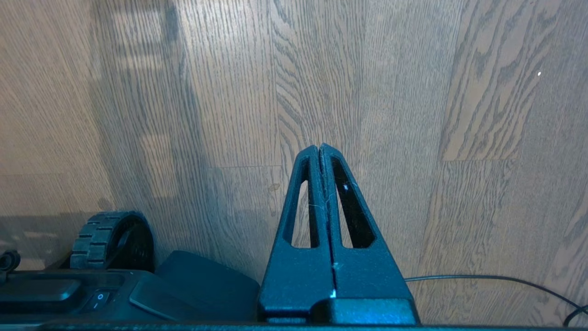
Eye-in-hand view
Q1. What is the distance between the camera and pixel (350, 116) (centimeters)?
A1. approximately 44.8 centimeters

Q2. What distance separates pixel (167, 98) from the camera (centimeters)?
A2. approximately 45.1 centimeters

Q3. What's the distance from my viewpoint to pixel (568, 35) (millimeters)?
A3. approximately 393 millimeters

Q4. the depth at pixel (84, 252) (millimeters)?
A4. approximately 431 millimeters

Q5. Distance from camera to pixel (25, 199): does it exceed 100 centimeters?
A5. no

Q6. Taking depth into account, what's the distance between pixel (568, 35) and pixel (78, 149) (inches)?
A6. approximately 29.5 inches

